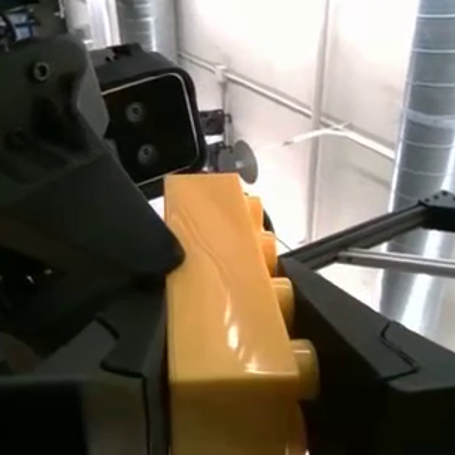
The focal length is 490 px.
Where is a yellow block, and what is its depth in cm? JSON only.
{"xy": [239, 388], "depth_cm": 7.0}
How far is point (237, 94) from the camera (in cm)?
388.7
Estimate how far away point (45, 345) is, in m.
0.132
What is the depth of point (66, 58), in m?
0.138
